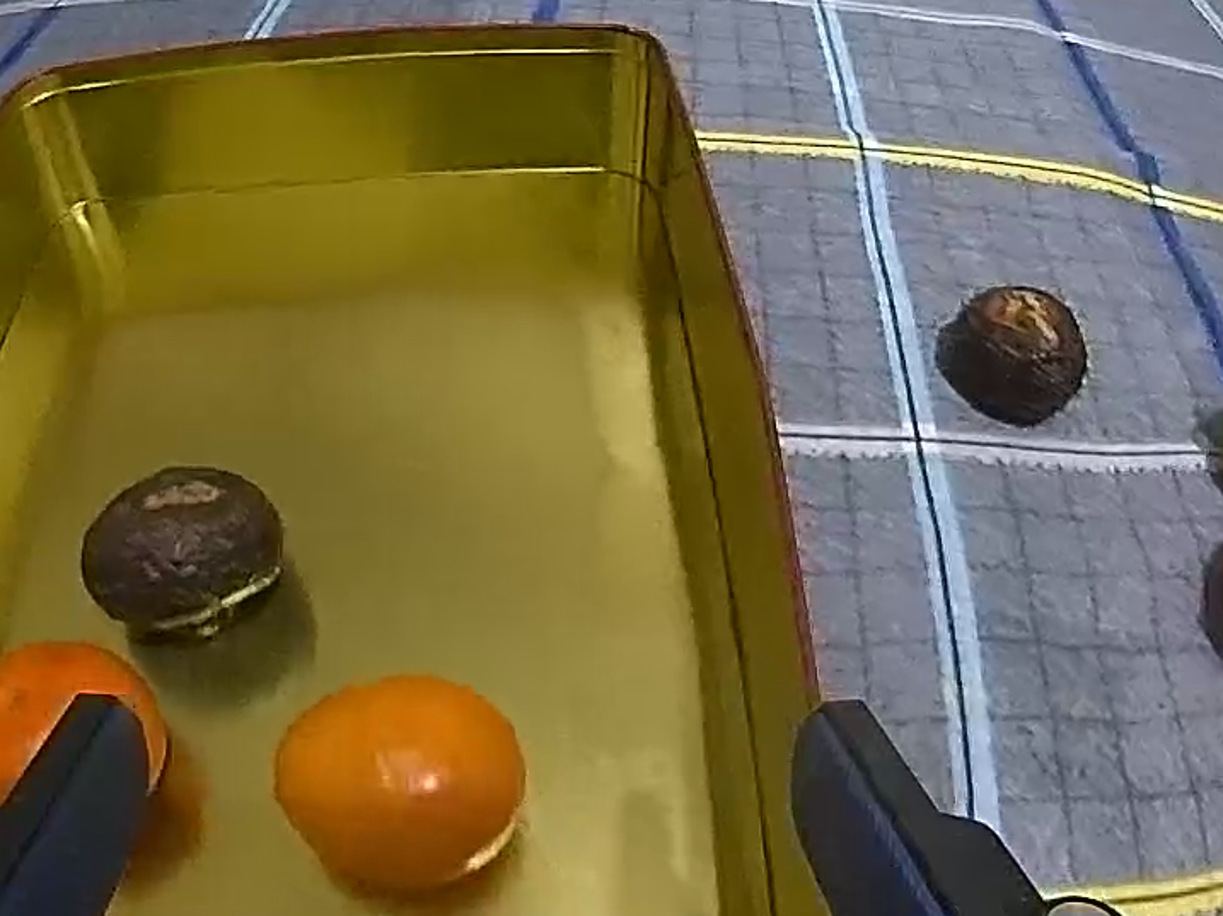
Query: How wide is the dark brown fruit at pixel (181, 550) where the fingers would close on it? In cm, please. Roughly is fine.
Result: Approximately 4 cm.
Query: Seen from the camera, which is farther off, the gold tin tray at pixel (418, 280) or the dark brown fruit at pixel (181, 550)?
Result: The farther one is the gold tin tray.
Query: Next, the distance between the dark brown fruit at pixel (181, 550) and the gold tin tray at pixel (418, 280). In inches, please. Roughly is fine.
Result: Looks like 4 in.
